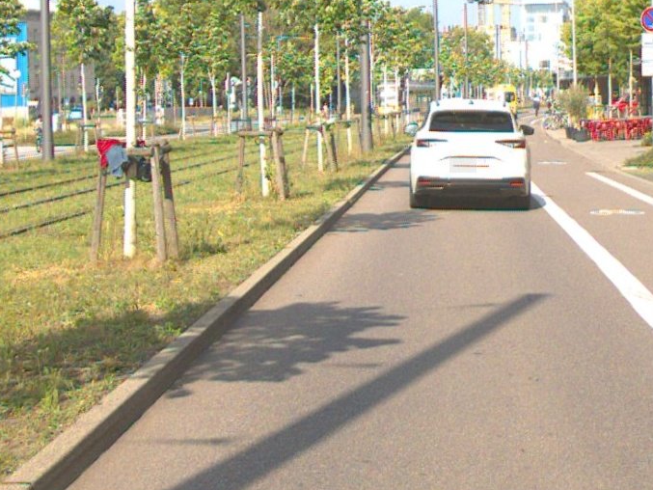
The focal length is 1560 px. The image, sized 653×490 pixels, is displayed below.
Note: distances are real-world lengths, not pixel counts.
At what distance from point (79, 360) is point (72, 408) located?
144 centimetres

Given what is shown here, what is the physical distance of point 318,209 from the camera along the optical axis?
65.3ft

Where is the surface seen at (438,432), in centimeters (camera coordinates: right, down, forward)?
(53, 84, 741)

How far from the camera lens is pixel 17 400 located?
796cm

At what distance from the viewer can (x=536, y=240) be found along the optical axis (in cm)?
1668

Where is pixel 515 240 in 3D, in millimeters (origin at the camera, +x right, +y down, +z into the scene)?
(2032, -36, 16700)

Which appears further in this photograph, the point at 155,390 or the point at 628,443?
the point at 155,390

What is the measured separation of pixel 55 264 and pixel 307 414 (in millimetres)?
6466

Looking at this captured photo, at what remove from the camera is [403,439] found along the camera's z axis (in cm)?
727

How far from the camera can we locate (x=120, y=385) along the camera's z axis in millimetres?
8204

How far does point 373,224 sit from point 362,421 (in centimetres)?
1104

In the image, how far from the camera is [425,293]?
41.3 feet

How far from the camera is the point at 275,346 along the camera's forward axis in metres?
9.90

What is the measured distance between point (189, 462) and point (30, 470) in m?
0.82

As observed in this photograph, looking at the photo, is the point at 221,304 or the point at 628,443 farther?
the point at 221,304

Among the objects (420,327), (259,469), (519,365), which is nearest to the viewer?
(259,469)

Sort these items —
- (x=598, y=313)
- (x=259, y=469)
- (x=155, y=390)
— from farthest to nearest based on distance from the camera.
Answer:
(x=598, y=313)
(x=155, y=390)
(x=259, y=469)

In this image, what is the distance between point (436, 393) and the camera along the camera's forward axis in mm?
8424

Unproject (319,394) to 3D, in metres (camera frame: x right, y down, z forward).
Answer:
(-0.03, 0.76, 8.42)

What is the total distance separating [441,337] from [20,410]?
3.35m

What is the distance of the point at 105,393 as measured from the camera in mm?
7894

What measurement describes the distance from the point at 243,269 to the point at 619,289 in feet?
10.4

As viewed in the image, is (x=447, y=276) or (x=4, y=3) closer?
(x=447, y=276)
